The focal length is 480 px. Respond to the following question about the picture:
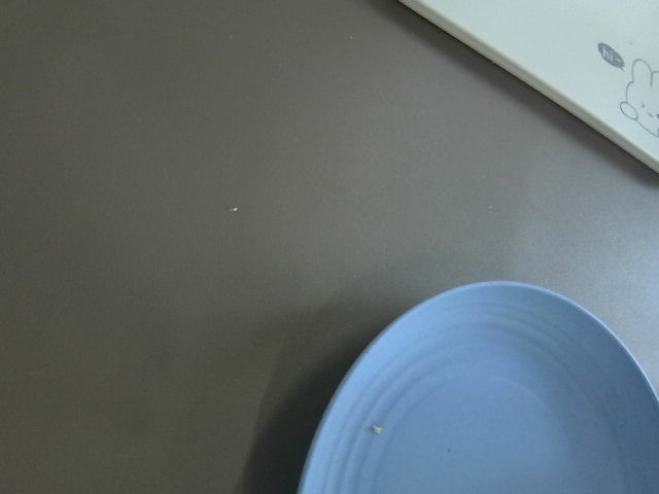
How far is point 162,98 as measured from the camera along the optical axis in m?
0.218

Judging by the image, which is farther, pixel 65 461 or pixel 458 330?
pixel 458 330

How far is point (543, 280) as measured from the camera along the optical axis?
11.32 inches

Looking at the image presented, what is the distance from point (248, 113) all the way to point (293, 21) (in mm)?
63

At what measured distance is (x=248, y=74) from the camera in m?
0.239

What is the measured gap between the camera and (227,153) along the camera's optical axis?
0.225 m

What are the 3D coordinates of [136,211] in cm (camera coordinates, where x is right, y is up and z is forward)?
(-8.2, 1.6, 20.4)

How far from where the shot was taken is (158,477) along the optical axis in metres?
0.186

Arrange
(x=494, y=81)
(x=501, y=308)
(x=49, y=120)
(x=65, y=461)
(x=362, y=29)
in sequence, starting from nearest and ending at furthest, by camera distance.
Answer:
(x=65, y=461) < (x=49, y=120) < (x=501, y=308) < (x=362, y=29) < (x=494, y=81)

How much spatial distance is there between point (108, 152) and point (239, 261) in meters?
0.072

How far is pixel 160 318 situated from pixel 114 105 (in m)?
0.095

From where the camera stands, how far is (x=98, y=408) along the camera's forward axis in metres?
0.183

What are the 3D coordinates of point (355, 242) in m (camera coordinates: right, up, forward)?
(0.013, 0.004, 0.243)

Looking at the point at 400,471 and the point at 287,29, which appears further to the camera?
the point at 287,29

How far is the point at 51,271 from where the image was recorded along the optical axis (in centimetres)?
18.7

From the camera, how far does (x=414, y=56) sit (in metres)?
0.284

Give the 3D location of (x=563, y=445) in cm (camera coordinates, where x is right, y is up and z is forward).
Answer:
(12.8, -10.7, 26.1)

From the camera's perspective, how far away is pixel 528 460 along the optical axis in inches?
9.88

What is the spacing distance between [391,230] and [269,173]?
7.1 centimetres

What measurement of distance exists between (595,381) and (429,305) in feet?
0.412

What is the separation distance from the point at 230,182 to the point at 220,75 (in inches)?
2.15

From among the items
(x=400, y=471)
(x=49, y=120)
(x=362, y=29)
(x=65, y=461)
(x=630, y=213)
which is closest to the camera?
(x=65, y=461)

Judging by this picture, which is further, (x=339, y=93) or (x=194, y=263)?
(x=339, y=93)
